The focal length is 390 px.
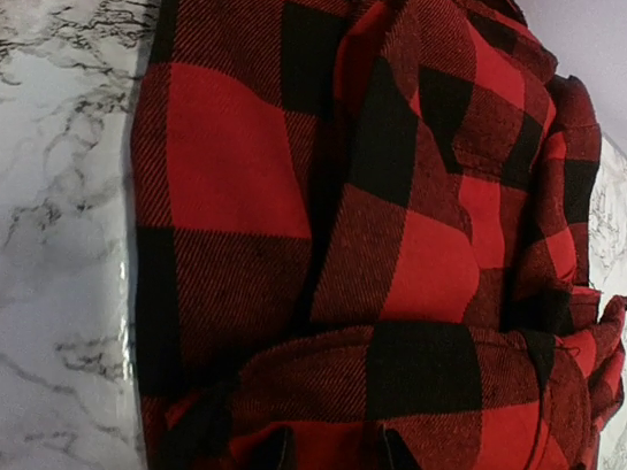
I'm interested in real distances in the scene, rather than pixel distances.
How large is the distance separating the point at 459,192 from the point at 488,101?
38 mm

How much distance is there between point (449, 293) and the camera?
0.12m

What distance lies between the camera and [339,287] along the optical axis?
9.7 centimetres

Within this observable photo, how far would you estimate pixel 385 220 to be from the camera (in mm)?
100

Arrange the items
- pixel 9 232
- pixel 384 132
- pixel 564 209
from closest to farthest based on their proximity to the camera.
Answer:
pixel 9 232
pixel 384 132
pixel 564 209

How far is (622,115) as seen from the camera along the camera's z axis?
0.32 metres

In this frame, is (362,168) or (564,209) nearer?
(362,168)

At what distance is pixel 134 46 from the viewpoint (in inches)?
3.61

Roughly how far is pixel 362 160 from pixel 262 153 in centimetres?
2.5

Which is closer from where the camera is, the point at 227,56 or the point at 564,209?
the point at 227,56

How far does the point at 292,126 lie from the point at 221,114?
2.5 cm

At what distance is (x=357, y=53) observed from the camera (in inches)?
4.22

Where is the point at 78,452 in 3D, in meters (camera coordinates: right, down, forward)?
(-0.058, 0.053, 0.073)

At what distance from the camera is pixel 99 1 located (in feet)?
0.28

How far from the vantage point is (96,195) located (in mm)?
84

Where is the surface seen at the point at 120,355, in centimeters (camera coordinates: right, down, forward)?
(-4.7, 2.9, 8.3)

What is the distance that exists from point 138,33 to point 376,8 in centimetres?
7.1

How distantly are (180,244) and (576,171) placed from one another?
21.4 centimetres

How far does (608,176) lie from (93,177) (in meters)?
0.41

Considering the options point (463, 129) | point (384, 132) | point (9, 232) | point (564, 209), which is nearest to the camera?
point (9, 232)

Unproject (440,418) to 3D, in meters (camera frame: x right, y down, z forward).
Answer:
(0.035, 0.051, 0.096)

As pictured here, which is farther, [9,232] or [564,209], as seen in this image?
[564,209]

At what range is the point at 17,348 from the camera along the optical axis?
7.0 cm
